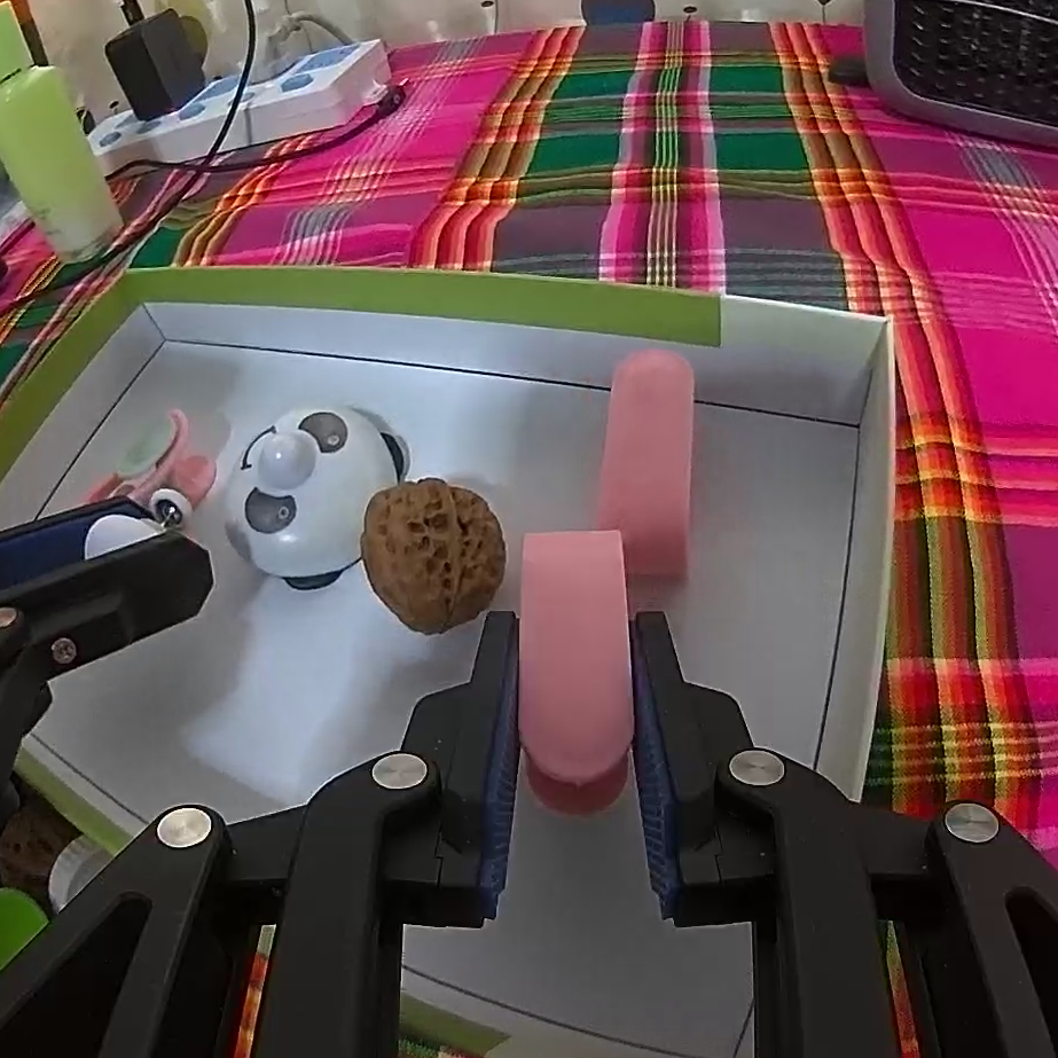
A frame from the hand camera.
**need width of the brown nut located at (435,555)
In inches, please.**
I'd estimate 1.1in.

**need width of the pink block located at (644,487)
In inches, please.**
I'd estimate 0.7in.

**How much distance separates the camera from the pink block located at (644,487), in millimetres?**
The pink block located at (644,487) sits about 137mm away.

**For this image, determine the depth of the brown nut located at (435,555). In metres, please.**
Looks like 0.133m.

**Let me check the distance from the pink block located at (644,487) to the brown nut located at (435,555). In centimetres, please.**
Looks like 4.2cm.

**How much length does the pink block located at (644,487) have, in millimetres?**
I'd guess 49mm.

